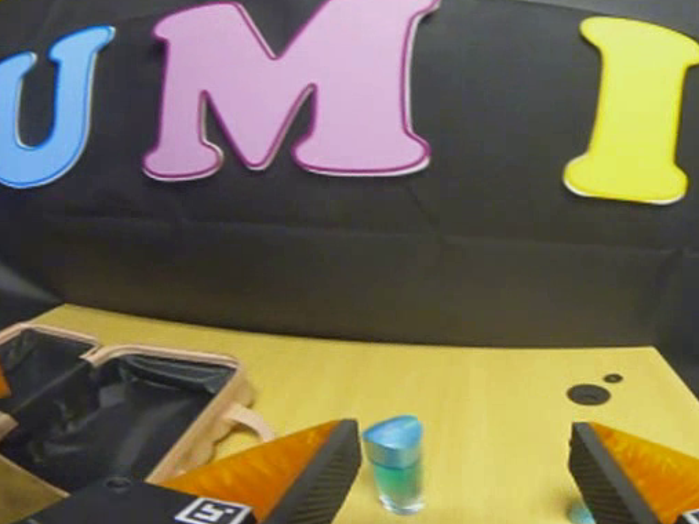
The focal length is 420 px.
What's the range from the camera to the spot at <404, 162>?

17.9 inches

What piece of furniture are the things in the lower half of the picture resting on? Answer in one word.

Table

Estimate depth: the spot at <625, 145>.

15.0 inches

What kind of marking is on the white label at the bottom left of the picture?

It has a black-and-white square marker pattern, like a printed code.

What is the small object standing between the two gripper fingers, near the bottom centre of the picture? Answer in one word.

Bottle

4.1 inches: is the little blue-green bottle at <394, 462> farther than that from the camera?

yes

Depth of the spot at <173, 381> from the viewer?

19.0 inches

